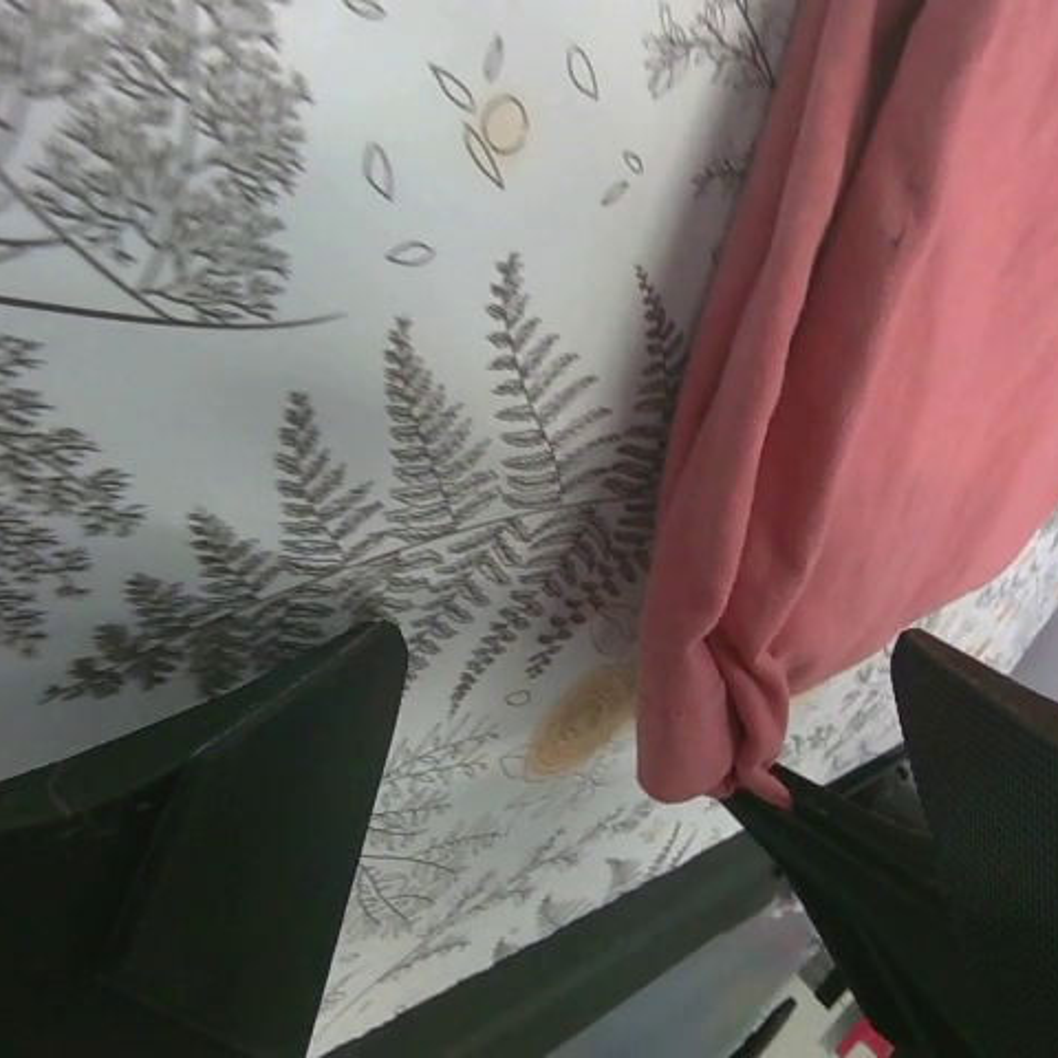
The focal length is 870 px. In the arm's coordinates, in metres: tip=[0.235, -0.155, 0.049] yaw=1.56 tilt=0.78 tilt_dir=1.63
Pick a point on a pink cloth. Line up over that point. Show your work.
Pink cloth: at (990, 181)
Where the gripper would land: (511, 532)
Offset right in the image ≈ 0.096 m
Offset up in the image ≈ 0.049 m
Image right, in the arm's axes = (cos(yaw), sin(yaw)) = (cos(1.56), sin(1.56)) = (0.011, 1.000)
Image up, in the arm's axes = (-sin(yaw), cos(yaw)) = (-1.000, 0.011)
Move = offset right × image right + offset up × image up = 0.096 × (0.011, 1.000) + 0.049 × (-1.000, 0.011) = (-0.048, 0.097) m
Goal = tip + move = (0.235, -0.155) + (-0.048, 0.097) = (0.187, -0.058) m
Length of the move = √((-0.048)² + 0.097²) = 0.108 m
Lined up before moving (within 0.02 m)? 0.108 ≥ 0.02, so no
